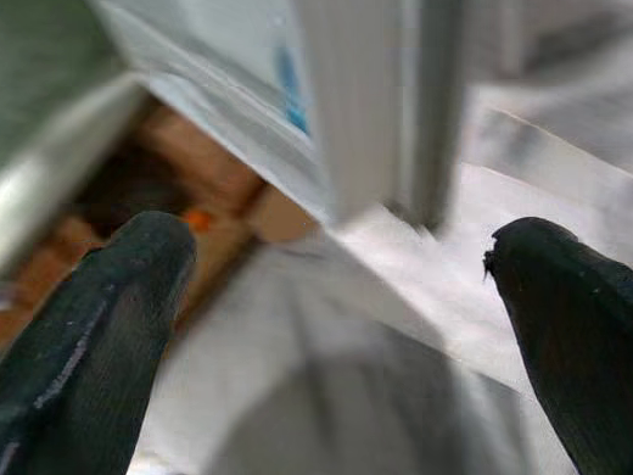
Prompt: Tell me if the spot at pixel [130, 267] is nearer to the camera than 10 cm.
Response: yes

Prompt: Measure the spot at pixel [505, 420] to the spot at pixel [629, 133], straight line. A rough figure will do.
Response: 57 cm

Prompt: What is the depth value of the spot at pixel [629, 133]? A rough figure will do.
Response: 89 cm

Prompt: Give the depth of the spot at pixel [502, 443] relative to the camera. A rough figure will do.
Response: 71 cm

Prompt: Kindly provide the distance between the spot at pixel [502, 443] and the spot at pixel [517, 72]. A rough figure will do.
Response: 68 cm

